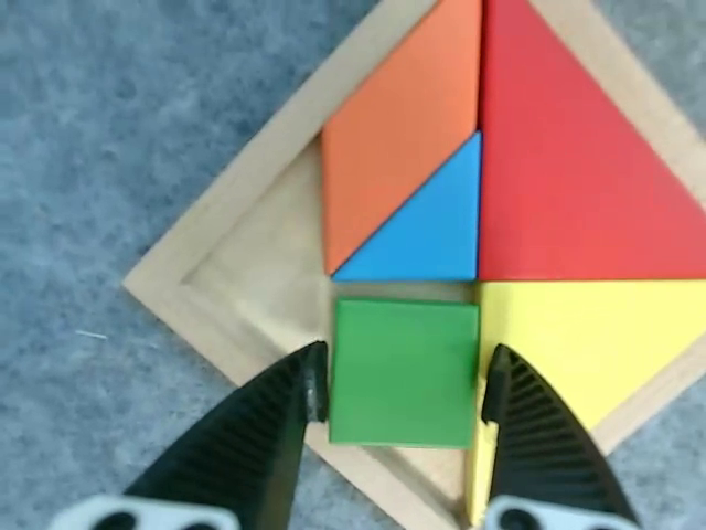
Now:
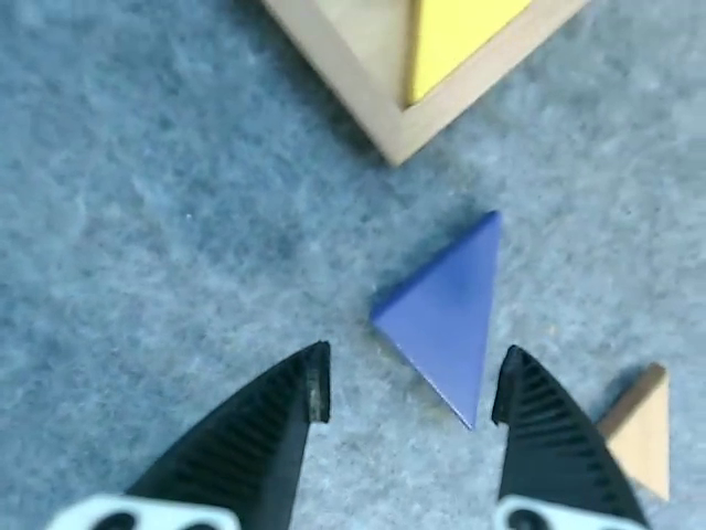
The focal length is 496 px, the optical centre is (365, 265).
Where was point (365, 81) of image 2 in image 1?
[430, 499]
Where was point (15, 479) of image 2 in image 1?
out of view
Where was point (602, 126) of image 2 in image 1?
[671, 500]
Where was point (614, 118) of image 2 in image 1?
[683, 492]
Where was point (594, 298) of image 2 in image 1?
out of view
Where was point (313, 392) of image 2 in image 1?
on the gripper
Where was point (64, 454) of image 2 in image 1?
out of view
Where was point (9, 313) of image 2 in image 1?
out of view
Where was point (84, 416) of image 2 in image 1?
out of view
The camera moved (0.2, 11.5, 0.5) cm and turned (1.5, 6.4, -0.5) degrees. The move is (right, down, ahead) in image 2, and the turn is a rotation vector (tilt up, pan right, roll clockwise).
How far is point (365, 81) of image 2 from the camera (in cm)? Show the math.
In image 1: (430, 499)
Lens distortion: small
Corrected for the turn = (430, 499) rotated by (-1.5, -6.4, 0.5) degrees = (373, 513)
Shift in y = 513 - 81 = 432 px
Pixels from centre = 513 - 265 = 248 px
Depth = (focal length * move down - pixels from centre * move ahead) / shift = (496 * 11.5 - 248 * 0.5) / 432 = (5704 - 124) / 432 = 5580 / 432 = 12.9 cm
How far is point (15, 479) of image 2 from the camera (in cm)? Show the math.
In image 1: out of view, so can't triangulate
Estimated depth: about 14.4 cm
